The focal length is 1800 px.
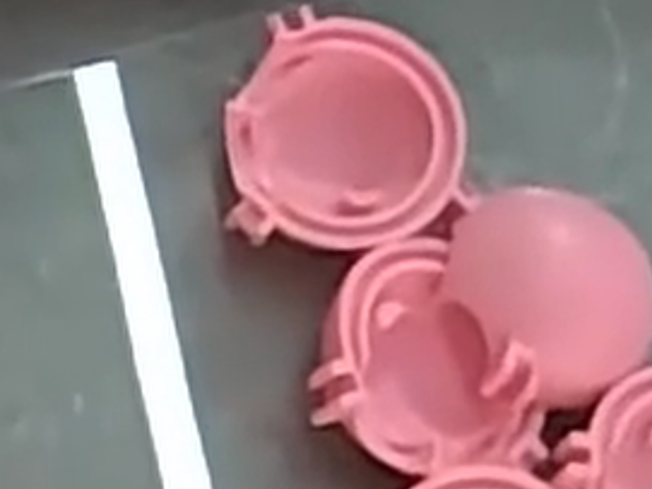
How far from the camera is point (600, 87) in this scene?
0.249 meters

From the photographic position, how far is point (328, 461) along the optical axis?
0.228 metres

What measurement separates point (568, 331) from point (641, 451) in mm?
18

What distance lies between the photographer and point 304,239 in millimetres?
223

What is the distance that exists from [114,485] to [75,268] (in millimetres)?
28

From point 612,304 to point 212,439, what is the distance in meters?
0.053

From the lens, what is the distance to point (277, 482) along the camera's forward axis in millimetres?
230

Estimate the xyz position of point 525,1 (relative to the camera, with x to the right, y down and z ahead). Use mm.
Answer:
(27, -33, 250)

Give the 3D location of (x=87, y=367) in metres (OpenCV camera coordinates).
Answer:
(-0.030, 0.015, 0.225)

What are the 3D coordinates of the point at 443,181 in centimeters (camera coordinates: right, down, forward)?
(1.5, -0.8, 22.7)

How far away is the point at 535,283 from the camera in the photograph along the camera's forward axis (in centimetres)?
22.6

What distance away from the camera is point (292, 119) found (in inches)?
9.15

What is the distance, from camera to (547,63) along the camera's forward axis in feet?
0.815

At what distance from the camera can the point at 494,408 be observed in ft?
0.735

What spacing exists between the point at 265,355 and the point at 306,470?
0.051 feet

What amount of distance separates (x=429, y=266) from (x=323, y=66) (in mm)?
29

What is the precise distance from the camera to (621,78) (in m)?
0.250
